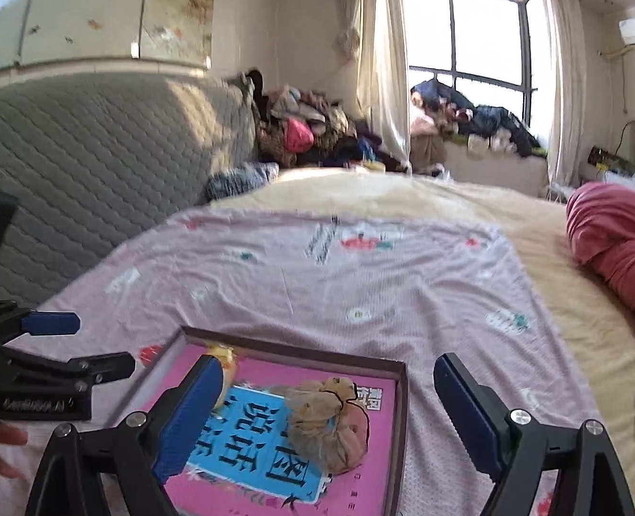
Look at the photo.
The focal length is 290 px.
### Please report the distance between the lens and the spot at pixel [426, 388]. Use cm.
roughly 29.5 centimetres

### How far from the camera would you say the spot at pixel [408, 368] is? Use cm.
roughly 32.4 centimetres

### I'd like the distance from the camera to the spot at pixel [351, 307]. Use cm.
roughly 43.3 centimetres

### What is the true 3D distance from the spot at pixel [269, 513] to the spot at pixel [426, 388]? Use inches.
roughly 8.6 inches

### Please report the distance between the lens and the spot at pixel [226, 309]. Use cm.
roughly 43.6 centimetres

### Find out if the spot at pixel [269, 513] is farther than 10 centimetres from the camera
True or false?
true

